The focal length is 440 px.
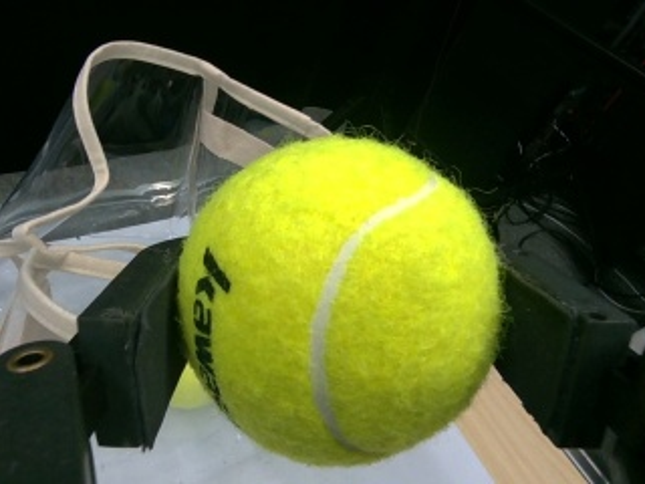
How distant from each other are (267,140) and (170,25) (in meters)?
1.065

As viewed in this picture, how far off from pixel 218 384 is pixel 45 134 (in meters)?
1.393

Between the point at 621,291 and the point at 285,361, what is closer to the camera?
the point at 285,361

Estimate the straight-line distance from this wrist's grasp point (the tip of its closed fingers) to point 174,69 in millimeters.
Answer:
227

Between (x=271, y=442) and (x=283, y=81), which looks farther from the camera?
(x=283, y=81)

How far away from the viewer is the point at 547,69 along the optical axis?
1.328m

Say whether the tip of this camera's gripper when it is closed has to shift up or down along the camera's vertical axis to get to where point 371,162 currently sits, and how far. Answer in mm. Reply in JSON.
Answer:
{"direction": "up", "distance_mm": 20}

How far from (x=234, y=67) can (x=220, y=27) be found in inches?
5.71

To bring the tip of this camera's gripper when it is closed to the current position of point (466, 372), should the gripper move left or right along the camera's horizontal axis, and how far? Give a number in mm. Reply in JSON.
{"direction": "right", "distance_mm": 22}

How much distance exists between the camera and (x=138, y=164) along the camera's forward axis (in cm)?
34.2

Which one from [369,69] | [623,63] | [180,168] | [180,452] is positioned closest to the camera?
[180,452]

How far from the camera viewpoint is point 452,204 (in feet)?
0.248

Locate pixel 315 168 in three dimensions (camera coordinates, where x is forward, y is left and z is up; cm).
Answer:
(7.3, 0.1, 1.2)

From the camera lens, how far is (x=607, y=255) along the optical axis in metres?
1.550

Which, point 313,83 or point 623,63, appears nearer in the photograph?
point 623,63

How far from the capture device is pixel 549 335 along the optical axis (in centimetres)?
7.6

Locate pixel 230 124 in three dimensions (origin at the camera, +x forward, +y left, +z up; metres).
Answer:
(0.300, 0.064, 0.082)

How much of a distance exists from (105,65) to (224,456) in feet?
0.934

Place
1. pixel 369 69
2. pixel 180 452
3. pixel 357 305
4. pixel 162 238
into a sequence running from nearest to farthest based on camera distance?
1. pixel 357 305
2. pixel 180 452
3. pixel 162 238
4. pixel 369 69

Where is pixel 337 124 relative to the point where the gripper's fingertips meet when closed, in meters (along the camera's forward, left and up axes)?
(1.362, -0.047, 0.402)

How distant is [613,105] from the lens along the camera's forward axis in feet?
5.290

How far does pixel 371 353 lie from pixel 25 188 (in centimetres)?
30.4

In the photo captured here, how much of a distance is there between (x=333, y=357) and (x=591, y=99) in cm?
191.8

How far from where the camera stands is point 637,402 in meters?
0.066

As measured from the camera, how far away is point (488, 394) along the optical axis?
0.440 metres

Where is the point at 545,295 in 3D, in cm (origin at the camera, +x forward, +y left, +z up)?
(7.7, -3.8, -0.9)

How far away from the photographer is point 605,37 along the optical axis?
1622 millimetres
